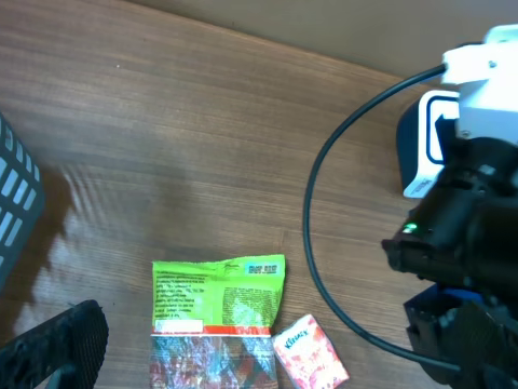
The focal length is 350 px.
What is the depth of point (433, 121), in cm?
42.7
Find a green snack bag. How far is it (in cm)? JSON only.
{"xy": [218, 297], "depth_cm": 36.3}
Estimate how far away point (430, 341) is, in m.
0.228
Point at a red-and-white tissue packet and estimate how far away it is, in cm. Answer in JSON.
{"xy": [304, 350], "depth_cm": 35.4}
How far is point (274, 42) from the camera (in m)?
0.524
